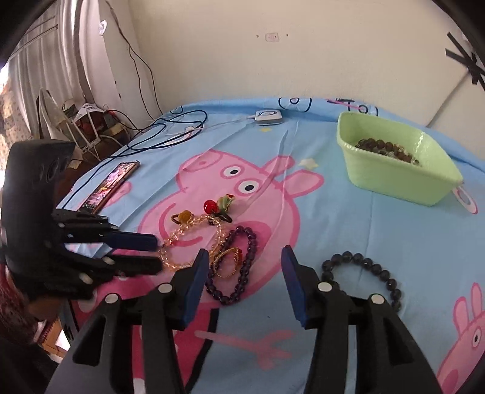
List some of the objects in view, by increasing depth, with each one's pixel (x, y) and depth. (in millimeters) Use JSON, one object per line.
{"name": "black bead bracelet", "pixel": [327, 266], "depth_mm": 129}
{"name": "smartphone", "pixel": [95, 202], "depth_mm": 264}
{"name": "white electronic device", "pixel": [265, 117], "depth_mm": 376}

